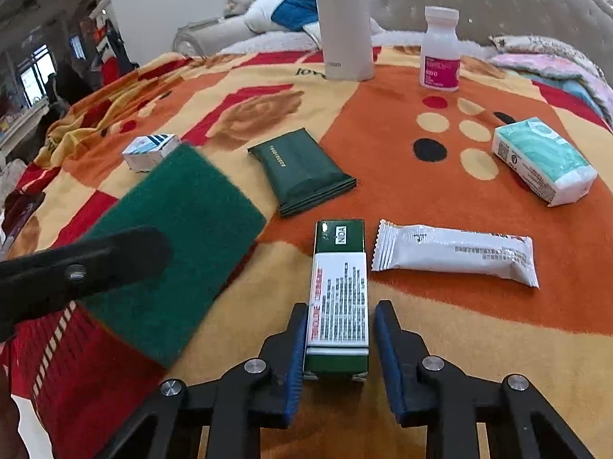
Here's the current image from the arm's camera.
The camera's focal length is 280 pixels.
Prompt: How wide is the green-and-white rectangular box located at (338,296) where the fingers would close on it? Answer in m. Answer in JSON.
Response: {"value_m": 0.024}

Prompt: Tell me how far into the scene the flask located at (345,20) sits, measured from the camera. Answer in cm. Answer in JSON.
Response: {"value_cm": 25.5}

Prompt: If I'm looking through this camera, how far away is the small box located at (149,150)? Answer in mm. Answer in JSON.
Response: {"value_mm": 208}

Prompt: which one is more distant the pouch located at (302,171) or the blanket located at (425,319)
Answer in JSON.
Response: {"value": "pouch"}

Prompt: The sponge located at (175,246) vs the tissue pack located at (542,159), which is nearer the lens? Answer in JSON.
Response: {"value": "sponge"}

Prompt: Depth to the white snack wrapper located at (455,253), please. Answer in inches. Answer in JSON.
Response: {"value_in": 5.0}

